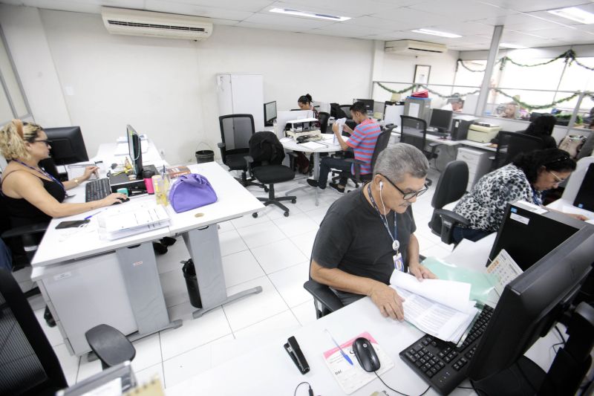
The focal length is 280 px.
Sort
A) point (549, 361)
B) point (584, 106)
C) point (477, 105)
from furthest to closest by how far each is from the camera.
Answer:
point (584, 106), point (477, 105), point (549, 361)

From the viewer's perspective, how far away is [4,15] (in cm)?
363

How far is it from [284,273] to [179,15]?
4.29 m

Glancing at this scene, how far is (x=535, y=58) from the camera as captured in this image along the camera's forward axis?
317 inches

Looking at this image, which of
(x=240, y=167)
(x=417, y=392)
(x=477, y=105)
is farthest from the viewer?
(x=477, y=105)

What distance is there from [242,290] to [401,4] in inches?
150

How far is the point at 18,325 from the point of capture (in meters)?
0.95

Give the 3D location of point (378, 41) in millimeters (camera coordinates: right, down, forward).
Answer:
(1998, -3831, 6902)

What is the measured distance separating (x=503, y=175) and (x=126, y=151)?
12.8 ft

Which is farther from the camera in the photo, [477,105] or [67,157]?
[477,105]

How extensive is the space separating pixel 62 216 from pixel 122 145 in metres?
2.21

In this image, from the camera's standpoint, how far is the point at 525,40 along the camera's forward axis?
21.2ft

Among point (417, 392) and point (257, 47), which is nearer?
point (417, 392)

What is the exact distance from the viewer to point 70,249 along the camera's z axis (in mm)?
1562

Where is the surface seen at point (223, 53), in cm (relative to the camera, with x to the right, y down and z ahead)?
(-137, -272, 527)

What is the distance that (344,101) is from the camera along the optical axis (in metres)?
7.12

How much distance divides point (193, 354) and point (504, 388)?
1668 mm

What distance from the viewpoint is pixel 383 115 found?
19.5 feet

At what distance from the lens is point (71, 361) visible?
1.79 meters

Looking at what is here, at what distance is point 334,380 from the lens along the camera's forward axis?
897mm

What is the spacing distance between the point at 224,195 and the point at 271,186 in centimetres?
149

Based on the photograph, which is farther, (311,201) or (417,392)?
(311,201)

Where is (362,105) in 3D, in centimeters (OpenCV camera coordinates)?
(84, -118, 359)
